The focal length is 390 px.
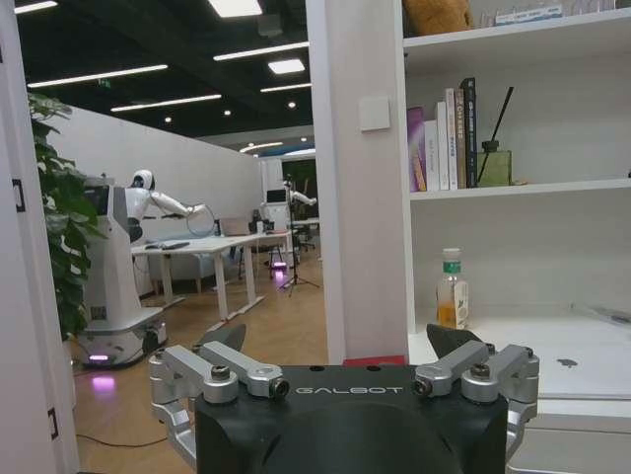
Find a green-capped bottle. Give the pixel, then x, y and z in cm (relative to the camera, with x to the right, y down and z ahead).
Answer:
(453, 290), at (32.3, 11.8, 91.5)

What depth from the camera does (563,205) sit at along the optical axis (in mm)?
1059

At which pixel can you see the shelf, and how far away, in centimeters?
[513,189], 86.1 centimeters

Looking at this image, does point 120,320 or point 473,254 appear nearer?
point 473,254

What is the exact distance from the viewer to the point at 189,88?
6.729m

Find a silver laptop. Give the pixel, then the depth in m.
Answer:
[567, 354], 0.748 m

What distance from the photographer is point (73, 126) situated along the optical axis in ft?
12.307

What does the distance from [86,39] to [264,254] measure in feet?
13.983

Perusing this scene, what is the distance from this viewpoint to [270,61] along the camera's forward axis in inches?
261.45

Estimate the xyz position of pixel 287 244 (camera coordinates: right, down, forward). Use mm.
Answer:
(-355, 44, 4808)

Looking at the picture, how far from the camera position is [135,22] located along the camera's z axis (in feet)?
16.158

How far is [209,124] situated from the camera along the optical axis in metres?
6.748

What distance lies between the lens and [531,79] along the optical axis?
1.039 metres

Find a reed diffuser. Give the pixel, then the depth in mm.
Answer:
[495,159], 963 mm

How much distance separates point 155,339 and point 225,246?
986 millimetres

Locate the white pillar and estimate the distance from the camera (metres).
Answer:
[357,197], 1.178 metres

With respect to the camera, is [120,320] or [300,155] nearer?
[120,320]

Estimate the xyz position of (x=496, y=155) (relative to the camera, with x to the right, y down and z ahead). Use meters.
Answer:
(0.449, -0.212, 0.961)

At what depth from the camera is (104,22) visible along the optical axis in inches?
194.46

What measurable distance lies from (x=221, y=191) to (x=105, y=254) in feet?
12.488

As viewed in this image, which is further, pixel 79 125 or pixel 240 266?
pixel 240 266

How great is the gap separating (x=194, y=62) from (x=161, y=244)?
390.2 cm

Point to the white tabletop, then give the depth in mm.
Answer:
[592,379], 647 mm
